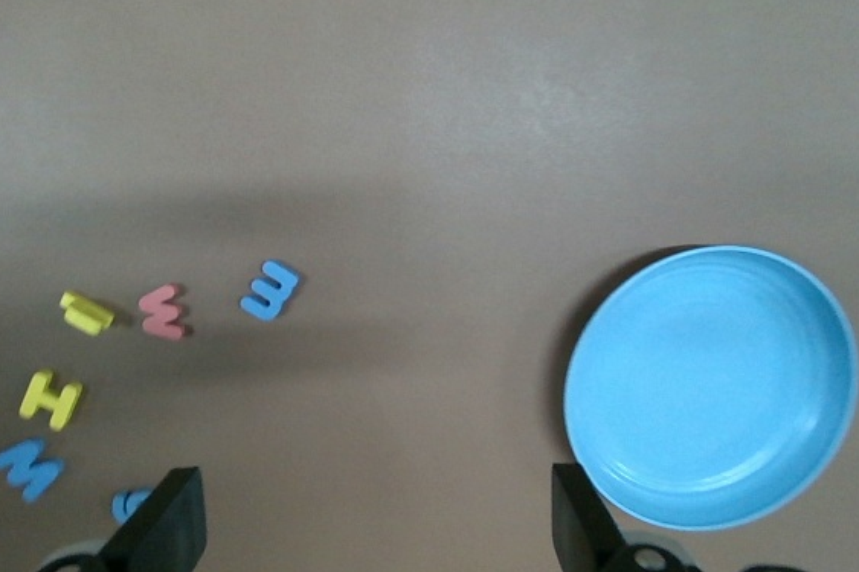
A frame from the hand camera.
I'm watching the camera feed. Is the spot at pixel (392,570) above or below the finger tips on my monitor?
The spot at pixel (392,570) appears below the finger tips in the image.

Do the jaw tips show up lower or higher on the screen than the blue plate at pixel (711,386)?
The jaw tips are lower in the camera image.

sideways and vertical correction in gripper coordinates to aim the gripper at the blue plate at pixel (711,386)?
Move the gripper 8.6 in right and 2.3 in down.

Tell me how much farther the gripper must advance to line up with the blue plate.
About 9.4 in along the axis.

